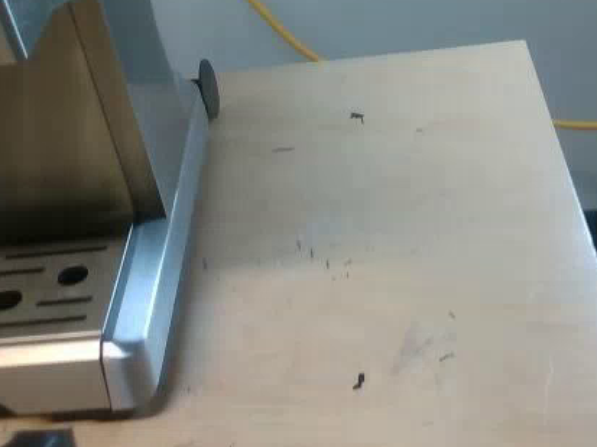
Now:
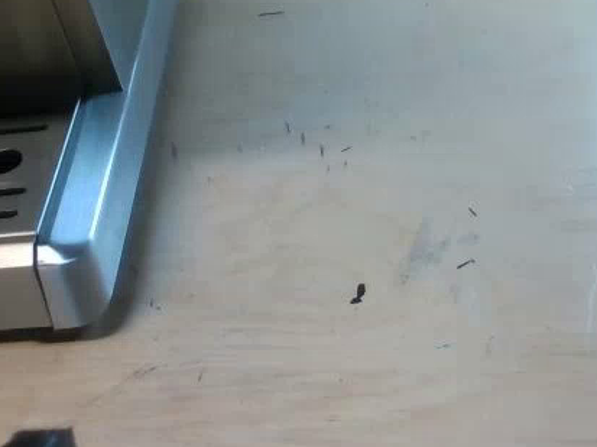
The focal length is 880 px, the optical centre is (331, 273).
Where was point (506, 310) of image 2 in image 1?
[479, 394]
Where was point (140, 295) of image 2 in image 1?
[179, 383]
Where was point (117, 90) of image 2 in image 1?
[162, 216]
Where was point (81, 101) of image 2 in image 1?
[134, 226]
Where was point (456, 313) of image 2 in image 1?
[438, 397]
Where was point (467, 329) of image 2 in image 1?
[448, 410]
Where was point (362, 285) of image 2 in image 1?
[361, 374]
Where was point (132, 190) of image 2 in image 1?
[173, 296]
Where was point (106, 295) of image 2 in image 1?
[154, 383]
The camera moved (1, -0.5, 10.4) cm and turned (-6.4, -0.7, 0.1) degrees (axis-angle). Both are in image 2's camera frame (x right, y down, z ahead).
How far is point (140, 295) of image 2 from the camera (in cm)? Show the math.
In image 1: (179, 383)
Lens distortion: small
Corrected for the turn = (179, 383) rotated by (6.4, 0.7, -0.1) degrees = (191, 284)
Parallax in x = 191 − 140 = 51 px
Pixels from centre = 191 − 331 = -140 px
Depth = (focal length × move right − pixels from centre × move ahead) ÷ parallax = (880 × 1 − (-140) × 10.4) ÷ 51 = (880 − (-1456)) ÷ 51 = 2336 ÷ 51 = 45.8 cm
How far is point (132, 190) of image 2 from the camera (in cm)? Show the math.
In image 1: (173, 296)
Lens distortion: small
Corrected for the turn = (173, 296) rotated by (6.4, 0.7, -0.1) degrees = (184, 198)
Parallax in x = 184 − 132 = 52 px
Pixels from centre = 184 − 331 = -147 px
Depth = (focal length × move right − pixels from centre × move ahead) ÷ parallax = (880 × 1 − (-147) × 10.4) ÷ 52 = (880 − (-1528.8)) ÷ 52 = 2408.8 ÷ 52 = 46.3 cm
